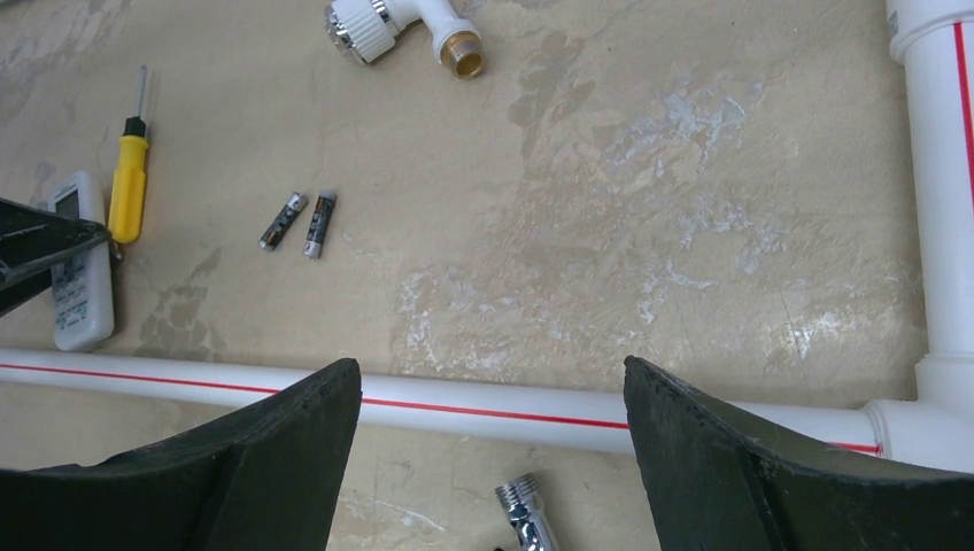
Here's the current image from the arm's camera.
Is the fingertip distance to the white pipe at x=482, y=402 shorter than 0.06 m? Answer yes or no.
no
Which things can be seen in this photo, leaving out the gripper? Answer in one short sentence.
There are white pipes with red stripes, a screwdriver, a remote control, two batteries, a white fitting with a brass end and a chrome fitting.
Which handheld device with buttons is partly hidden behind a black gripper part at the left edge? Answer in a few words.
A white remote control
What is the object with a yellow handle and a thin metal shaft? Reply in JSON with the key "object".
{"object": "screwdriver"}
